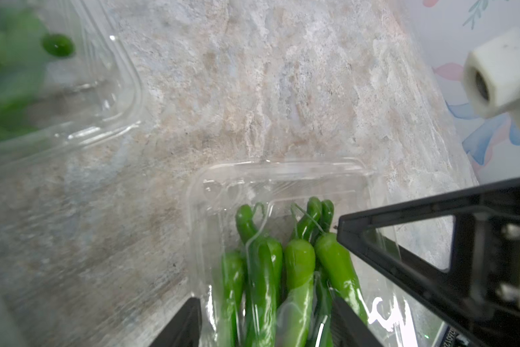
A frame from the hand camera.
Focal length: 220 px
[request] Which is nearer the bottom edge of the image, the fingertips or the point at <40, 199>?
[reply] the fingertips
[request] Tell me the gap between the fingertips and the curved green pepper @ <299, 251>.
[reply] about 0.051 metres
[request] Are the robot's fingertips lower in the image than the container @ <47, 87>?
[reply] yes
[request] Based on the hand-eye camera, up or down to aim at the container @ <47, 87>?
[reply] up
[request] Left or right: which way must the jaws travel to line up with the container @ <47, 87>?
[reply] left
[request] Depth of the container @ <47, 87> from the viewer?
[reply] about 0.120 metres
